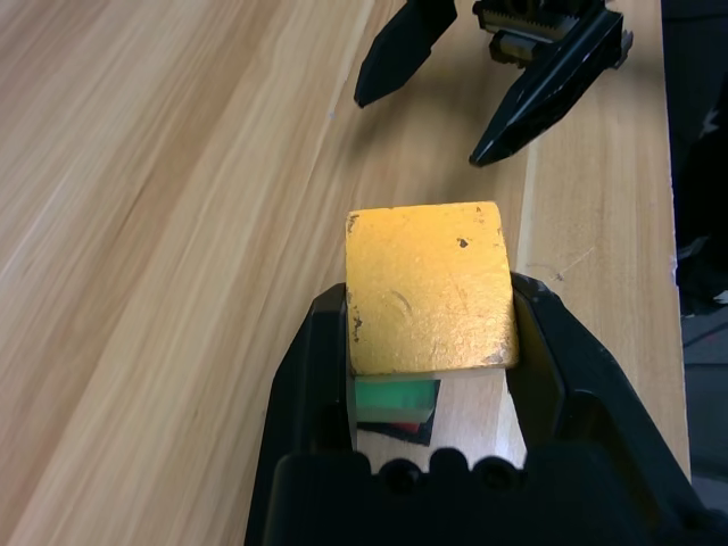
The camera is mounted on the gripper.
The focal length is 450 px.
* **pixel (x=38, y=520) distance from lens:** 0.216 m
* **the yellow block @ (x=429, y=284) z-depth:** 0.111 m
* **the green block @ (x=394, y=396) z-depth:** 0.155 m
* **distance the yellow block @ (x=429, y=284) to the green block @ (x=394, y=396):** 0.059 m
